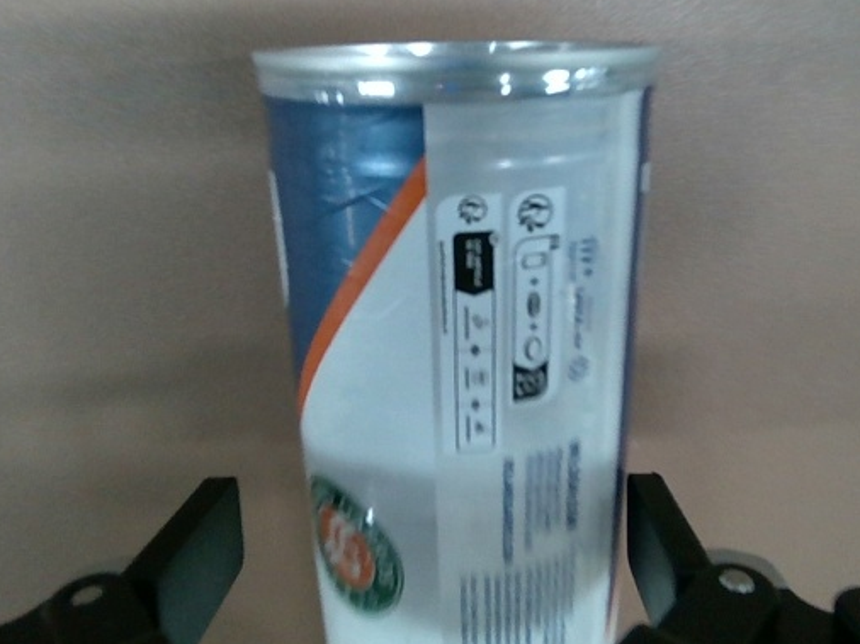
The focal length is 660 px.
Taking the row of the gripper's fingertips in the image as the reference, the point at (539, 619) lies below it.
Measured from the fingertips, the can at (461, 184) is 10 centimeters away.
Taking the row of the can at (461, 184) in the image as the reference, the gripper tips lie below it.
